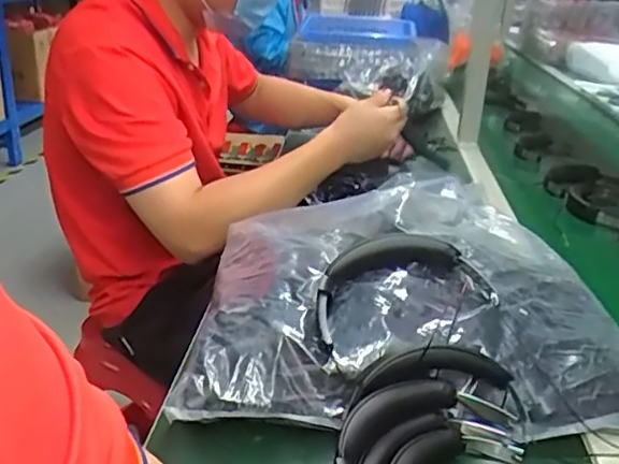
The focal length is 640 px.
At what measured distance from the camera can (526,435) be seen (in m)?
0.50

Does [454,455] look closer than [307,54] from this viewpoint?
Yes

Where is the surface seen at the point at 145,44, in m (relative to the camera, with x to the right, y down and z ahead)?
(-0.221, -0.253, 0.871)

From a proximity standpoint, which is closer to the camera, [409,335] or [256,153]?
[409,335]

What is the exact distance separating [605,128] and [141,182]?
4.811 feet

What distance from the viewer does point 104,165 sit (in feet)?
2.75

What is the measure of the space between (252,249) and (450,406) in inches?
10.70

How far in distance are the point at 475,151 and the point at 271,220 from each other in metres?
0.62

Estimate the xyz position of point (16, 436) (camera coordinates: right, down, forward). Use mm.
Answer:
(-94, 66, 207)

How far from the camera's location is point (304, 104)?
1.22m

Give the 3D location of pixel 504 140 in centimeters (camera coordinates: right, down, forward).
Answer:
(50.2, -23.7, 165.9)

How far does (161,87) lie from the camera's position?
83.8 cm

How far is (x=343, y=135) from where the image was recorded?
974mm

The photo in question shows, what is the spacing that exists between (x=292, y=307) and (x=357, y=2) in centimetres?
238.7

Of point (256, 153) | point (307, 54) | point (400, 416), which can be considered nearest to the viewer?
point (400, 416)

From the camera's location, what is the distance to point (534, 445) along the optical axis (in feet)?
1.63

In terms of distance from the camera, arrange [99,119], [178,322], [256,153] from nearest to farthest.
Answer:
[99,119] → [178,322] → [256,153]

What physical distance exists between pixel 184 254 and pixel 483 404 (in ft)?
1.56

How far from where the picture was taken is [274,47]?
2.42 meters

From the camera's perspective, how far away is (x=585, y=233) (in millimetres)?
986

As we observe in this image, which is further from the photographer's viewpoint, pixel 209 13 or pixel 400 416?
pixel 209 13

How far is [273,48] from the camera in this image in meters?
2.42

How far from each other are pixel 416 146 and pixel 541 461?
0.66 meters
